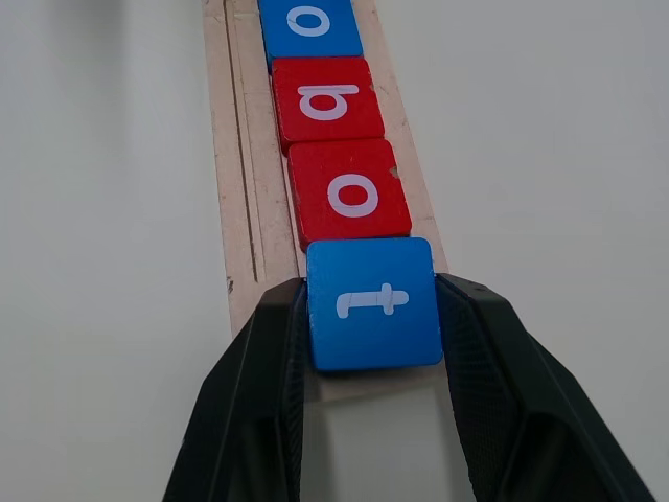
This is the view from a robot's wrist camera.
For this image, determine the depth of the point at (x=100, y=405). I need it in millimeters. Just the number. 100
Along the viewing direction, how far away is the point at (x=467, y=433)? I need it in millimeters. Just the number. 80
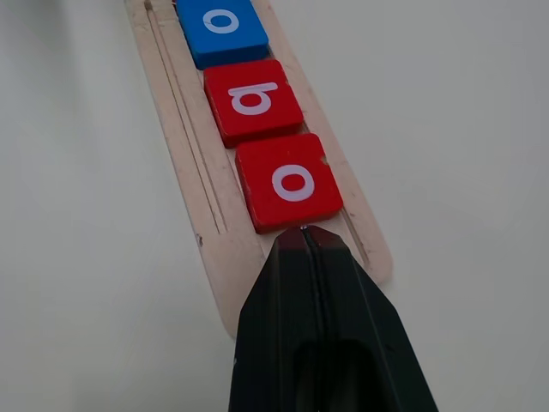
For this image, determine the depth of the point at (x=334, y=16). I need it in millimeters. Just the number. 165
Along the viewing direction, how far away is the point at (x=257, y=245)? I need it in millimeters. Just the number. 112
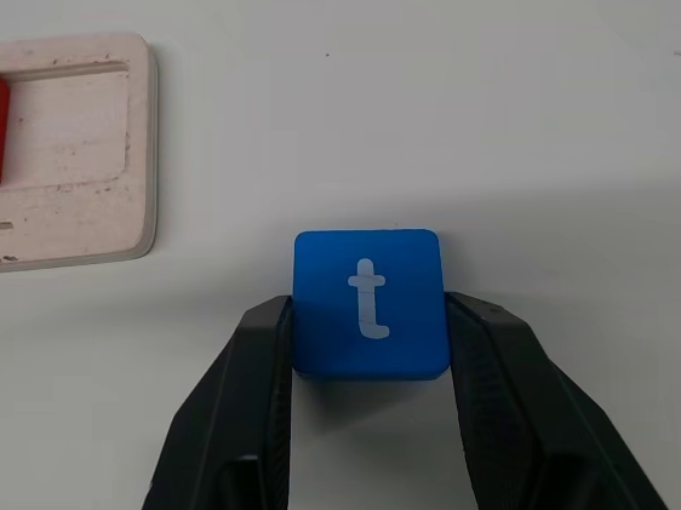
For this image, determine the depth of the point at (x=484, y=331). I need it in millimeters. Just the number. 77
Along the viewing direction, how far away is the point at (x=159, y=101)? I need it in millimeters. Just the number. 125
